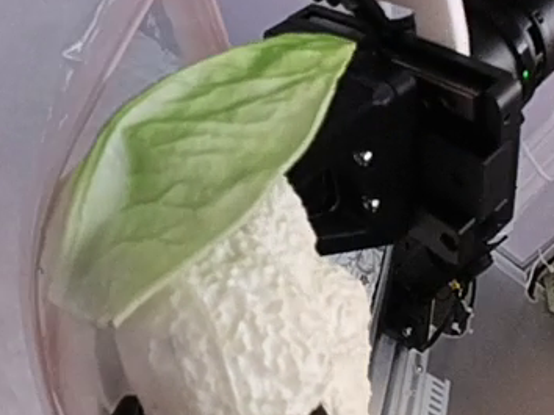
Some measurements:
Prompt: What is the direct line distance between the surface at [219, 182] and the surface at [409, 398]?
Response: about 54.5 centimetres

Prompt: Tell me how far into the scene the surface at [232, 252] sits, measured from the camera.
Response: about 8.5 centimetres

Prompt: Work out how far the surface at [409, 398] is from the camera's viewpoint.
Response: about 56.1 centimetres

